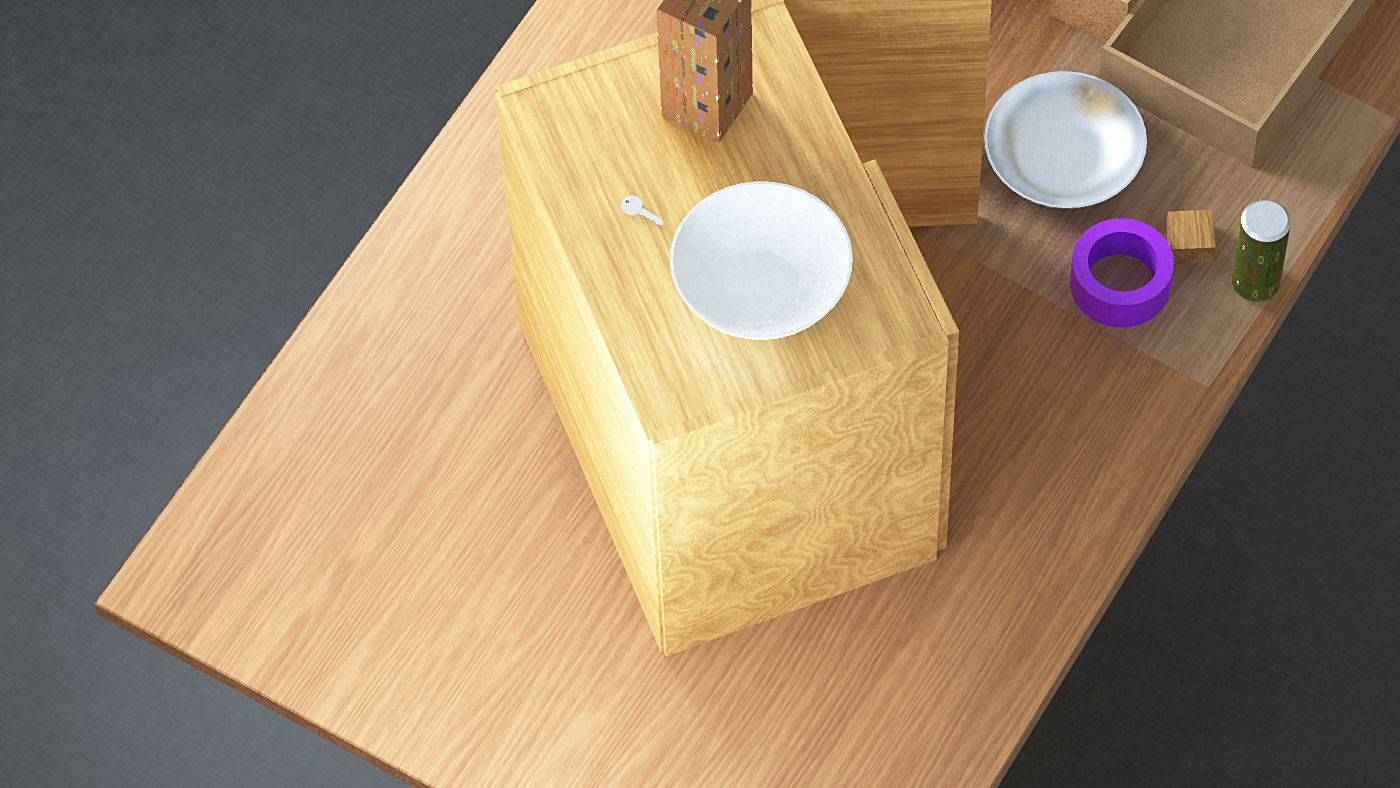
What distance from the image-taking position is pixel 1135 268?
4992 millimetres

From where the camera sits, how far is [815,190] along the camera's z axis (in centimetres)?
450.7

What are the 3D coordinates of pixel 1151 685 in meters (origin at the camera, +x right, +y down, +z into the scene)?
(0.561, 0.362, 5.644)

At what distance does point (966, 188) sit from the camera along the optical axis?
4956 mm

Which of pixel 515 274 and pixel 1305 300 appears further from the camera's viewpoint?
pixel 1305 300

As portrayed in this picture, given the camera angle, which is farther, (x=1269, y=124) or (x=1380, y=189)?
(x=1380, y=189)

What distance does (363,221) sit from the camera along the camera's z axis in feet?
19.683

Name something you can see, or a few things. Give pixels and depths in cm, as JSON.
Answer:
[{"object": "box", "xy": [705, 62], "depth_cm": 442.1}]

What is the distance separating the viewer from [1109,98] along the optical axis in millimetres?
5067

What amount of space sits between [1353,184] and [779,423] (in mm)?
927

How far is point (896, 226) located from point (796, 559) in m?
0.407

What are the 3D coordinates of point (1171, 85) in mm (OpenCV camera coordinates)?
(521, -341, 5021)

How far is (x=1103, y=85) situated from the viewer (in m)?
5.064

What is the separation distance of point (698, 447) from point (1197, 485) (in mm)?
1513

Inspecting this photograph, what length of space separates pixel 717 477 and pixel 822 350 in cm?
17.1

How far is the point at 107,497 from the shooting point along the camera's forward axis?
5803mm

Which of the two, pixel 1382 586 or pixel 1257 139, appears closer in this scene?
pixel 1257 139

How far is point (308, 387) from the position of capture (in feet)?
16.206
